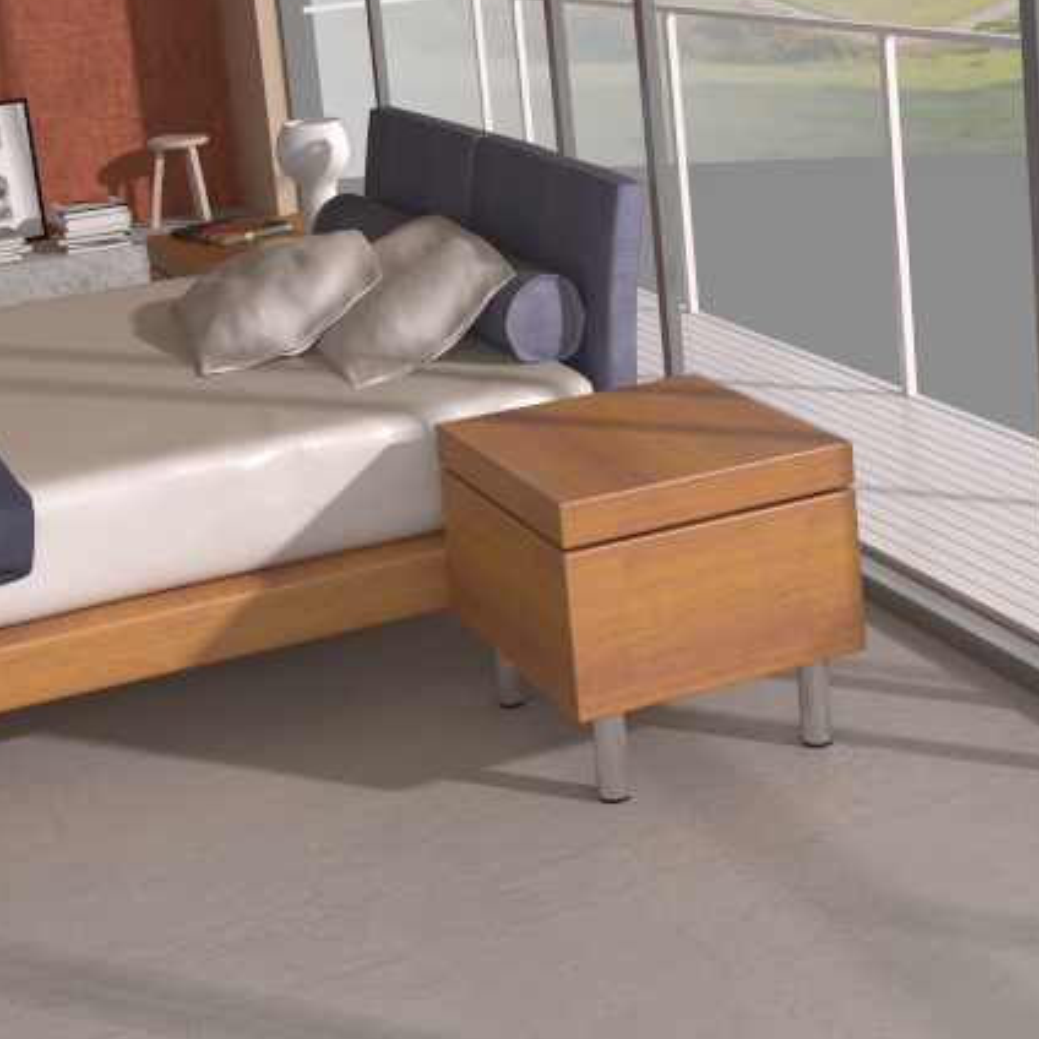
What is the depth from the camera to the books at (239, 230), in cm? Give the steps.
Opposite edges: (169, 236), (294, 225)
Physical size across the line of sight ≈ 37.4 cm
Size in pixels = √((294 − 169)² + (236 − 225)²) = 125 px
Focal length ≈ 2170 px
Depth = focal length × physical size ÷ size in pixels = 2170 × 37.4 ÷ 125 = 649.3 cm
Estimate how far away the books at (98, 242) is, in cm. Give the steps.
Opposite edges: (56, 244), (133, 239)
Physical size across the line of sight ≈ 29.4 cm
Size in pixels = √((133 − 56)² + (244 − 239)²) = 77 px
Depth = focal length × physical size ÷ size in pixels = 2170 × 29.4 ÷ 77 = 828.5 cm
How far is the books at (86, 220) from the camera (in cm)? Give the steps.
Opposite edges: (49, 220), (132, 217)
Physical size across the line of sight ≈ 31.7 cm
Size in pixels = √((132 − 49)² + (220 − 217)²) = 83 px
Depth = focal length × physical size ÷ size in pixels = 2170 × 31.7 ÷ 83 = 828.8 cm
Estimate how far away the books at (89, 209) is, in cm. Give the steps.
Opposite edges: (48, 208), (129, 210)
Physical size across the line of sight ≈ 30.8 cm
Size in pixels = √((129 − 48)² + (210 − 208)²) = 81 px
Depth = focal length × physical size ÷ size in pixels = 2170 × 30.8 ÷ 81 = 825.1 cm
